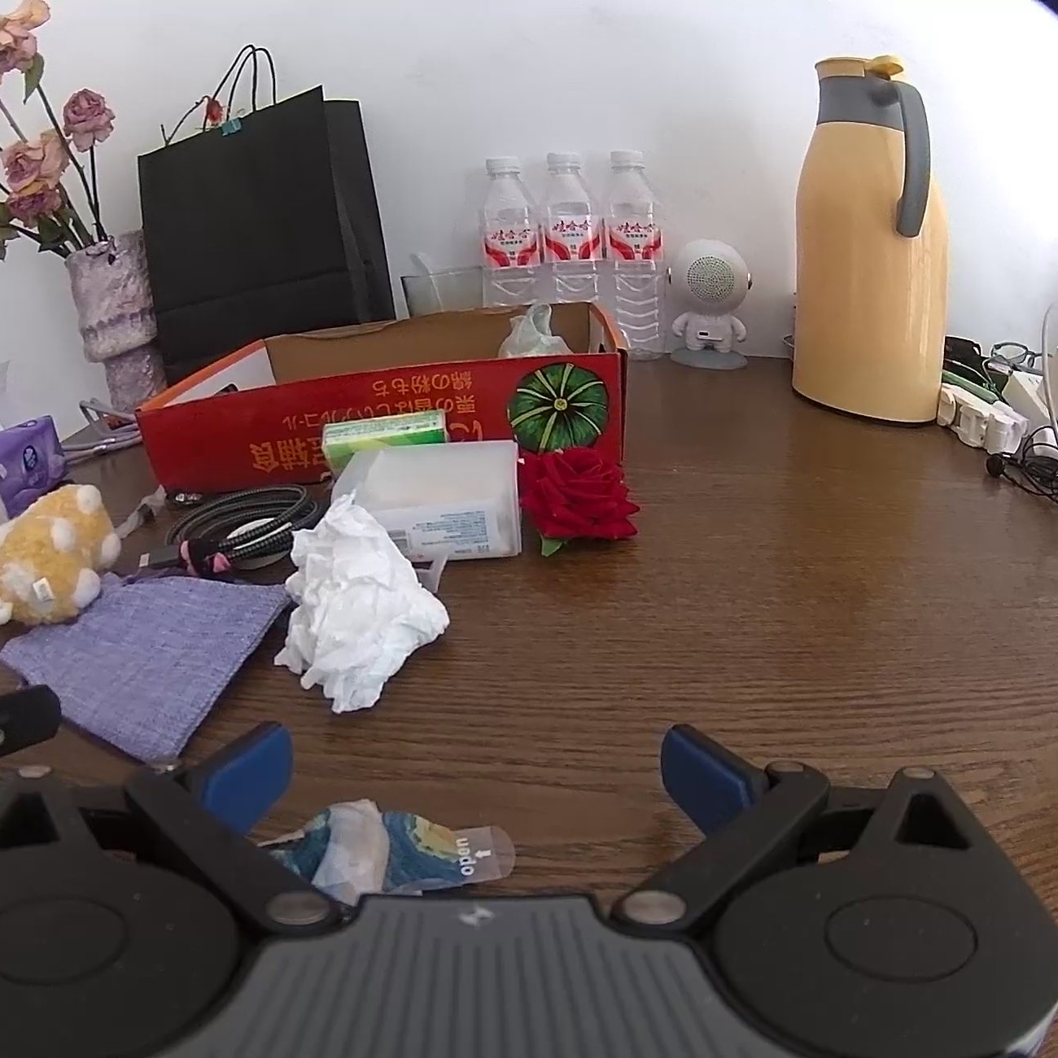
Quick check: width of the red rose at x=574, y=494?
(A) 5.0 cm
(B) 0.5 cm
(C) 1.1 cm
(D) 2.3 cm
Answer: A
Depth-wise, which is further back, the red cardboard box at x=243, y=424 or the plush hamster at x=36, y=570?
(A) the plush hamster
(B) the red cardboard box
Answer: B
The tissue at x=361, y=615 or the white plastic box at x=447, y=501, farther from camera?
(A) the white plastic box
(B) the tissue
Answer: A
